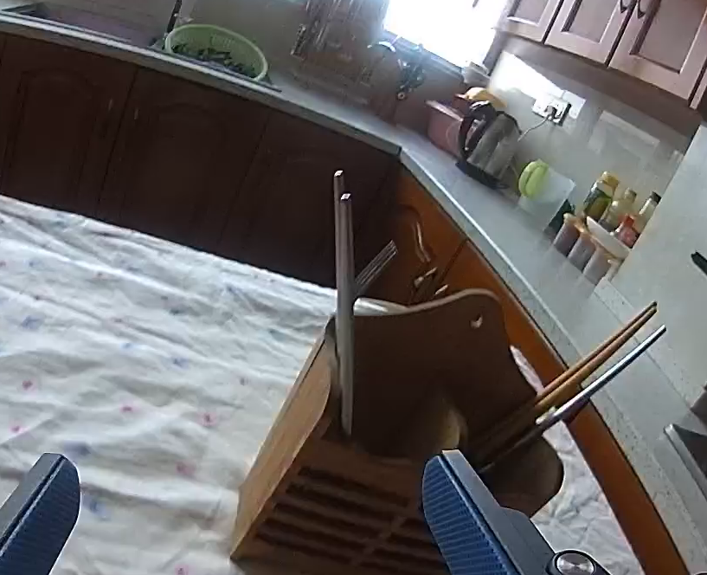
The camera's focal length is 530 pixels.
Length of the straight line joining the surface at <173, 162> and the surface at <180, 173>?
4cm

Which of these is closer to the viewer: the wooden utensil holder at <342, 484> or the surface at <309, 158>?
the wooden utensil holder at <342, 484>

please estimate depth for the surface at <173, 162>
130cm

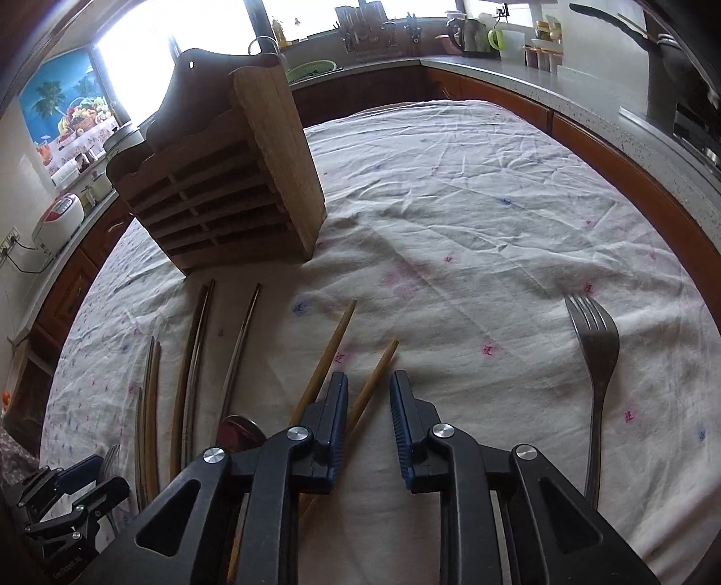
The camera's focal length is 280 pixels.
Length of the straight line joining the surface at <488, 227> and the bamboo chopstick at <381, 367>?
12cm

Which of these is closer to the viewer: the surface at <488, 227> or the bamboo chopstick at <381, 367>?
the bamboo chopstick at <381, 367>

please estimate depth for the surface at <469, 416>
11cm

